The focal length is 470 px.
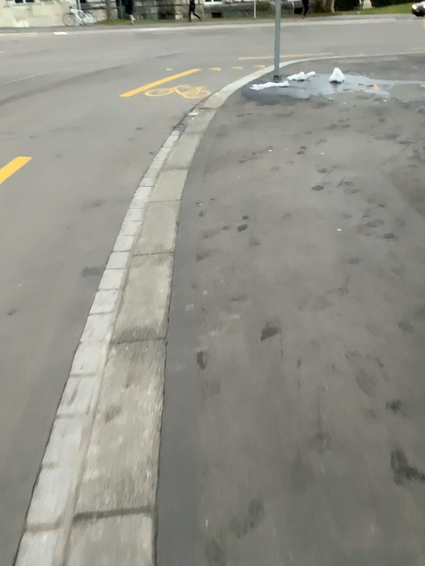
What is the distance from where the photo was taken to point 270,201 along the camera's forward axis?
333 cm

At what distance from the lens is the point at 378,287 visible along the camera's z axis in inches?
92.0

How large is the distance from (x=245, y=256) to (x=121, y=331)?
874 millimetres

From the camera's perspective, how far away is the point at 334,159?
13.3 feet

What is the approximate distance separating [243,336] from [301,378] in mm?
346

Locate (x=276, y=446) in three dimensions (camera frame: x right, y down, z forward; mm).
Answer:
(217, 567, 1560)

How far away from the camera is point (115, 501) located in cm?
143

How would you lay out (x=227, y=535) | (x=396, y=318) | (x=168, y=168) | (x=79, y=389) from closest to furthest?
(x=227, y=535) → (x=79, y=389) → (x=396, y=318) → (x=168, y=168)

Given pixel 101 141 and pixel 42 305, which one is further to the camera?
pixel 101 141

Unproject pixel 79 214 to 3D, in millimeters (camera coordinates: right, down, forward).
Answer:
(-943, -447, 3342)

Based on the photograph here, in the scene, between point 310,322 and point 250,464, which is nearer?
point 250,464

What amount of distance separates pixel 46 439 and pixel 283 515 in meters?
0.87

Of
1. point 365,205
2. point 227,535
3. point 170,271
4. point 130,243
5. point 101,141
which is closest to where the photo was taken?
point 227,535

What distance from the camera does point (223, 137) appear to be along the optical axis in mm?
4770

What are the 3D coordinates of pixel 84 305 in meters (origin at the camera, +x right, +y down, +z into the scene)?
(-0.65, 0.14, 2.38)

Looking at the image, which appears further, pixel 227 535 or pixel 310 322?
pixel 310 322

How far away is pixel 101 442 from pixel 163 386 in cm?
31

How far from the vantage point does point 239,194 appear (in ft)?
11.4

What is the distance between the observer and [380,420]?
5.36ft

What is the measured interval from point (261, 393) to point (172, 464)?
0.43 metres

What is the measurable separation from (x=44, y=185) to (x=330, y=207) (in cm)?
229

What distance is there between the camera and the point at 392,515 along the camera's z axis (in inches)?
52.8

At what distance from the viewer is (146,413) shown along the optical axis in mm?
1722
